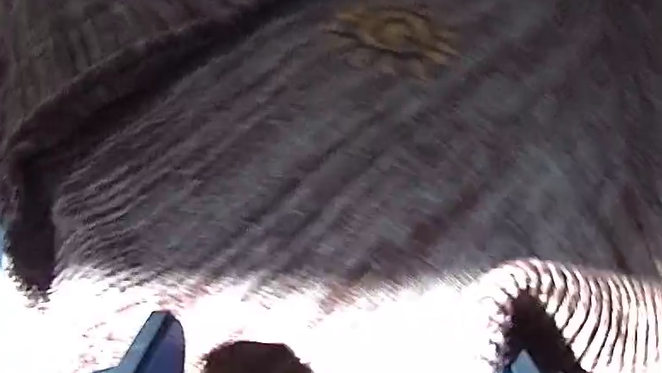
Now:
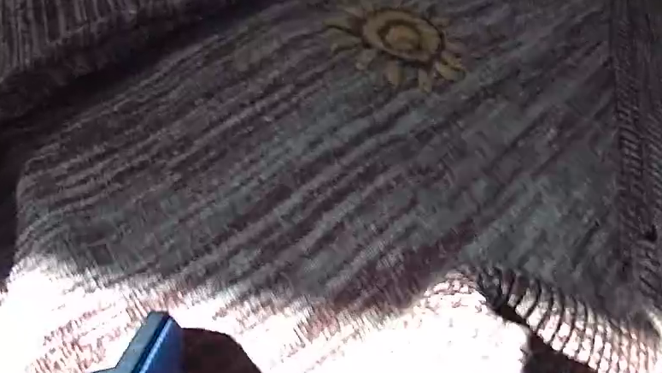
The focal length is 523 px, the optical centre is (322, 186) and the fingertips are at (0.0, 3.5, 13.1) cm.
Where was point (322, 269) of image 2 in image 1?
[335, 249]
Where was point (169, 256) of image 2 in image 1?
[193, 252]
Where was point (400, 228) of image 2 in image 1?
[407, 204]
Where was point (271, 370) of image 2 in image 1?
[298, 345]
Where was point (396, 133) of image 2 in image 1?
[397, 120]
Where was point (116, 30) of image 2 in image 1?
[129, 61]
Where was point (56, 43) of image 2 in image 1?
[76, 79]
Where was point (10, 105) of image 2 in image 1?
[40, 138]
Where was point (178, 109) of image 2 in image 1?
[194, 123]
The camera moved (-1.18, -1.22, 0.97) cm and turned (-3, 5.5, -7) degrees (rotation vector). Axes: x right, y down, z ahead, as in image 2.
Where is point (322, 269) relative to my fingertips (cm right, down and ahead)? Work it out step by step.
In image 1: (335, 249)
Lens distortion: small
With the camera's turn undone = (335, 249) rotated by (3, -5.5, 7) degrees = (279, 220)
Parallax in y = 220 - 269 = -49 px
Pixels from centre = 220 - 186 = 34 px
Depth = (focal length * move down - pixels from centre * move ahead) / parallax = (523 * (-1.22) - 34 * 0.97) / (-49) = (-638.06 - 32.98) / (-49) = -671.04 / (-49) = 13.7 cm
Right of the camera = (x - centre x) * depth / focal length = (322 - 322) * 13.7 / 523 = 0.0 cm
Down from the camera = (y - centre y) * depth / focal length = (269 - 186) * 13.7 / 523 = 2.2 cm
Offset = (right, down, depth) - fingertips = (0.0, 2.2, 13.7) - (0.0, 3.5, 13.1) = (0.0, -1.3, 0.6) cm
Between the fingers? maybe
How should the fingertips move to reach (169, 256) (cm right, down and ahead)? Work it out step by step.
In image 1: (193, 252)
Lens distortion: small
With the camera's turn undone = (193, 252) rotated by (3, -5.5, 7) degrees = (133, 206)
Parallax in y = 206 - 256 = -50 px
Pixels from centre = 206 - 186 = 20 px
Depth = (focal length * move down - pixels from centre * move ahead) / parallax = (523 * (-1.22) - 20 * 0.97) / (-50) = (-638.06 - 19.4) / (-50) = -657.46 / (-50) = 13.1 cm
Right of the camera: about -4.0 cm
Down from the camera: about 1.8 cm
Offset = (right, down, depth) - fingertips = (-4.0, 1.8, 13.1) - (0.0, 3.5, 13.1) = (-4.0, -1.7, 0.0) cm
Between the fingers? maybe
